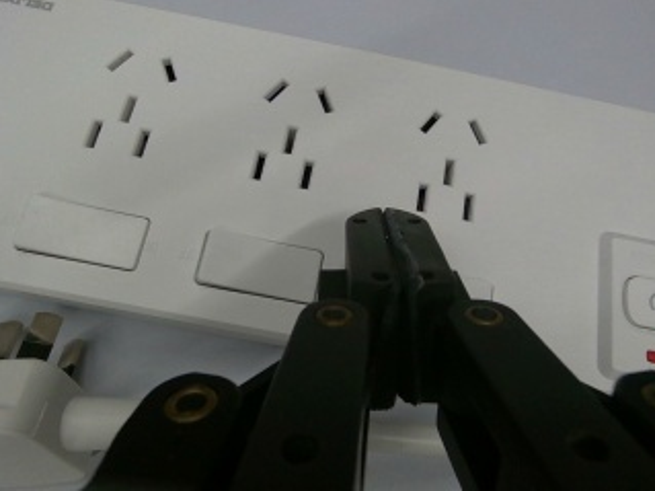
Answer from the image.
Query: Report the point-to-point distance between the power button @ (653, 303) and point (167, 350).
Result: 13.2cm.
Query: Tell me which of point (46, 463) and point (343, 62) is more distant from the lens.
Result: Point (343, 62).
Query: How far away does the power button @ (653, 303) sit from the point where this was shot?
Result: 11.0cm.
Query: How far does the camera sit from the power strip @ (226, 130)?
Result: 12.2cm.
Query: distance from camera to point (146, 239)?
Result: 11.3cm.
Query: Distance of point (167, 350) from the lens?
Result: 12.9cm.
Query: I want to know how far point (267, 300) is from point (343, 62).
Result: 7.2cm.
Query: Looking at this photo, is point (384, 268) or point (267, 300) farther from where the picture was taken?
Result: Point (267, 300).
